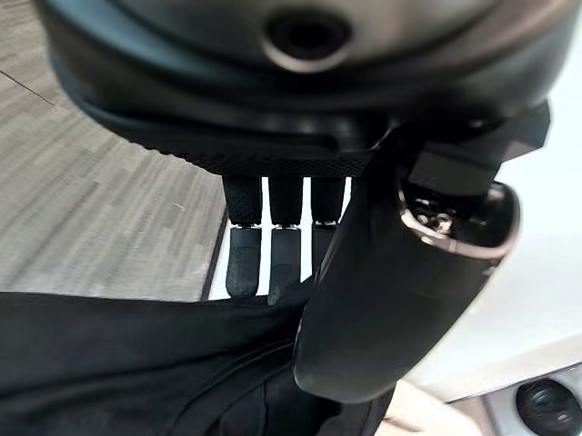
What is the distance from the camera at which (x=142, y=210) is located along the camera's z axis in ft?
2.41

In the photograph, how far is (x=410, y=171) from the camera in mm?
59

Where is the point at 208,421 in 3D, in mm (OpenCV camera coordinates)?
(-41, 82, 119)

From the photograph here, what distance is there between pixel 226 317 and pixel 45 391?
62mm

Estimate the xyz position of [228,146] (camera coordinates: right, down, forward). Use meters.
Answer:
(-0.019, -0.021, 0.069)

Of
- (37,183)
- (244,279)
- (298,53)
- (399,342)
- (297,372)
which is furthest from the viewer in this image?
(37,183)

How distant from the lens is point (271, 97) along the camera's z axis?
0.05 meters

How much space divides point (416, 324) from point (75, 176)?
829 mm

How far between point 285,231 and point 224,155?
67 millimetres

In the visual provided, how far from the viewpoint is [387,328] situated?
0.07m

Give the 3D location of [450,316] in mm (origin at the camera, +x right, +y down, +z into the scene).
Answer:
(36, 22, 69)

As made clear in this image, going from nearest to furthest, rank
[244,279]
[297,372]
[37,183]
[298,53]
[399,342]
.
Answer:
[298,53], [399,342], [297,372], [244,279], [37,183]

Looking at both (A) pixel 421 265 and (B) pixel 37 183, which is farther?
(B) pixel 37 183

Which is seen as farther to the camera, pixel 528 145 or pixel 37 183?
pixel 37 183

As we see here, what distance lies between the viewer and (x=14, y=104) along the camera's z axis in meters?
0.64

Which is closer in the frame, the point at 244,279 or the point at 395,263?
the point at 395,263

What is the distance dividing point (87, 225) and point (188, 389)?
0.66m

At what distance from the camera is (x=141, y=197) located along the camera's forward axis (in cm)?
75.2

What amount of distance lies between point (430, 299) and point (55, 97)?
102.0cm

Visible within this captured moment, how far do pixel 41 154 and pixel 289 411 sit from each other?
2.674ft

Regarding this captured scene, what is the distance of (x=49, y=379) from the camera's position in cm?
7.6

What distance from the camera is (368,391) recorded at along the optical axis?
0.09 meters

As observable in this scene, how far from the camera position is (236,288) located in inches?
5.44
